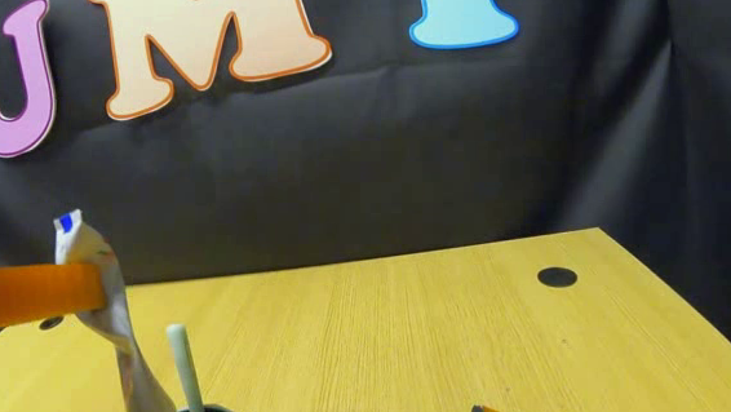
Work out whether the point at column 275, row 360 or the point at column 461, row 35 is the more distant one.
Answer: The point at column 461, row 35
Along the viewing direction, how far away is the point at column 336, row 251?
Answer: 66.8 centimetres
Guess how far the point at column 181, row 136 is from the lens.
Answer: 58.9 centimetres
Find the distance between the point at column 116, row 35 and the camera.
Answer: 52.0 centimetres
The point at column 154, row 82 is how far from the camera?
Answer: 55.2 centimetres
